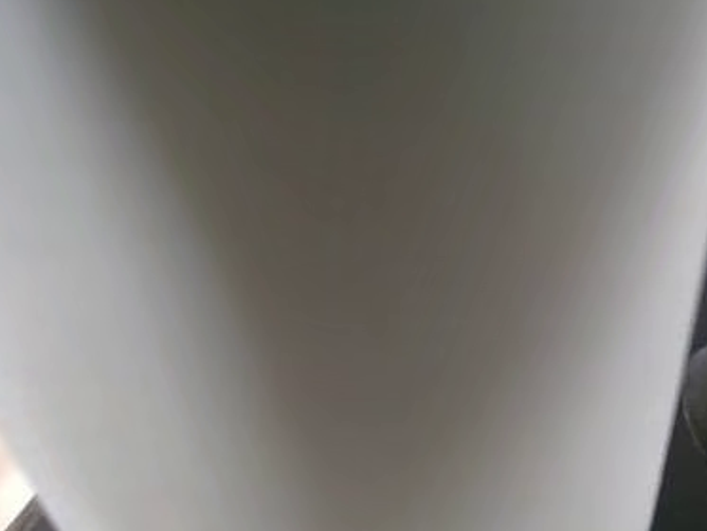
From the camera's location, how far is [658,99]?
0.047m

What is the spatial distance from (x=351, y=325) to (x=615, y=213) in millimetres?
18

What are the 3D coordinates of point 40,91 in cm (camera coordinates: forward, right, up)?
(4.6, -1.8, 1.0)

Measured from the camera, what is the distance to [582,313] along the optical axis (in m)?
0.050

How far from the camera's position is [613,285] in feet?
0.166

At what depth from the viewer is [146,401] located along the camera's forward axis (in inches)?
2.16

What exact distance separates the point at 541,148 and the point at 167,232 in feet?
0.076

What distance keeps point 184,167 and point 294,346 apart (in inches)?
0.51

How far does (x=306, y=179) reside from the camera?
0.045 meters

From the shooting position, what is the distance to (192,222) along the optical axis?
0.157ft

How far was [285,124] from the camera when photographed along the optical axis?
0.044m

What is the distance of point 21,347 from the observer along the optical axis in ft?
0.182

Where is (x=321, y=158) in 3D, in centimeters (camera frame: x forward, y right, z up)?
(4.5, -0.2, 0.6)

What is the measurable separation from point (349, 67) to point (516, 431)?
0.091ft

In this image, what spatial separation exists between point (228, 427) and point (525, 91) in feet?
0.099

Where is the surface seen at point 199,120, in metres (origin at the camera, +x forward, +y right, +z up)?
(0.045, -0.009, 0.008)

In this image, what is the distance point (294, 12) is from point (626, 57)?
1.9 cm

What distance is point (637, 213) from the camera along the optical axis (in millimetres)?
49
